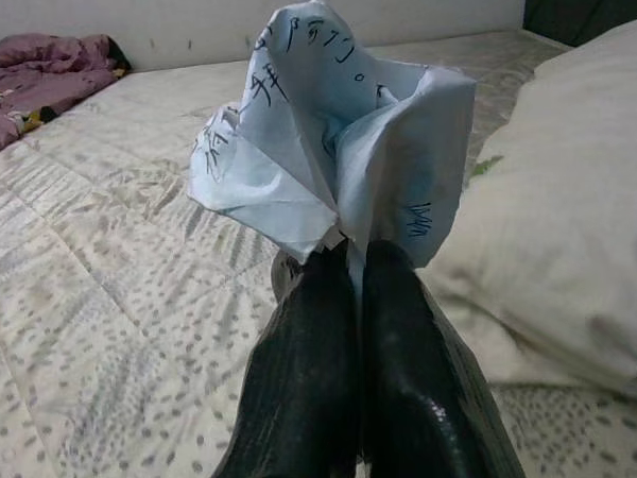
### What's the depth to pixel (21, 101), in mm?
1094 mm.

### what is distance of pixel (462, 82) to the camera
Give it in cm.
Close to 9.1 cm.

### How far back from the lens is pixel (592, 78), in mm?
I'd estimate 392 mm.

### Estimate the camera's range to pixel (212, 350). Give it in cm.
36.0 cm, roughly.

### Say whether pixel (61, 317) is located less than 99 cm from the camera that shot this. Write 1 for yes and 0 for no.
1

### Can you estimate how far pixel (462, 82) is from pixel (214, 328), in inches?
approx 13.1 in

